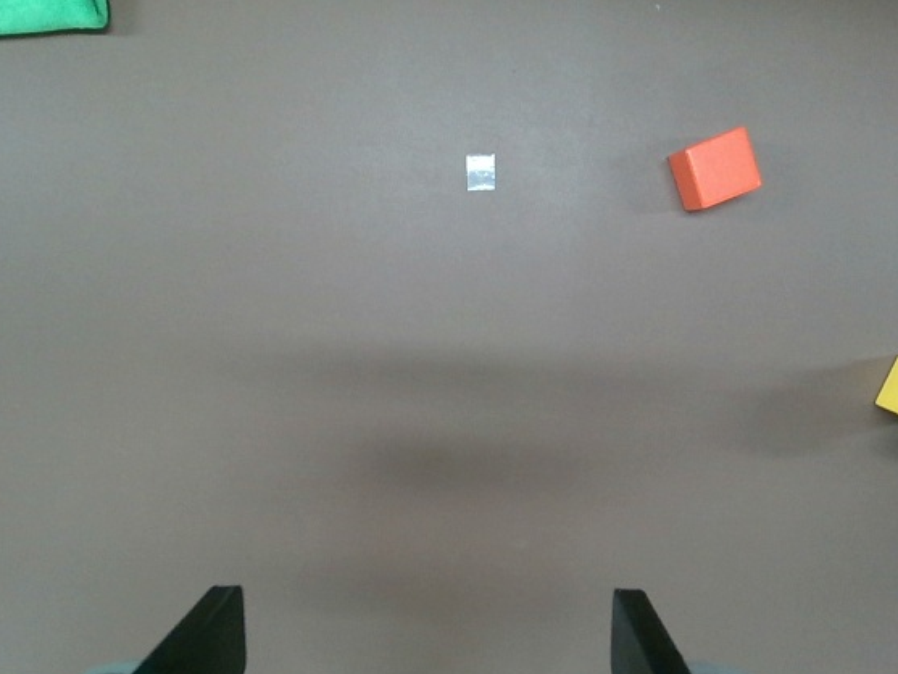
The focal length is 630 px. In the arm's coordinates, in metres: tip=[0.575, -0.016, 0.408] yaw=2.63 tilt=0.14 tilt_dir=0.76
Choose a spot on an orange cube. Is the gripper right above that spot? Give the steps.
Orange cube: at (716, 170)
Spot straight below the gripper: (476, 334)
Offset right in the picture ≈ 0.193 m
Offset up in the picture ≈ 0.136 m
Picture right, in the arm's axes = (cos(yaw), sin(yaw)) = (cos(2.63), sin(2.63)) = (-0.872, 0.490)
Picture up, in the arm's axes = (-sin(yaw), cos(yaw)) = (-0.490, -0.872)
Move = offset right · picture right + offset up · picture up = 0.193 · (-0.872, 0.490) + 0.136 · (-0.490, -0.872) = (-0.235, -0.024) m
Target = tip + move = (0.575, -0.016) + (-0.235, -0.024) = (0.340, -0.040) m
Length of the move = √((-0.235)² + (-0.024)²) = 0.236 m
Lined up (within 0.02 m)? 0.236 ≥ 0.02, so no
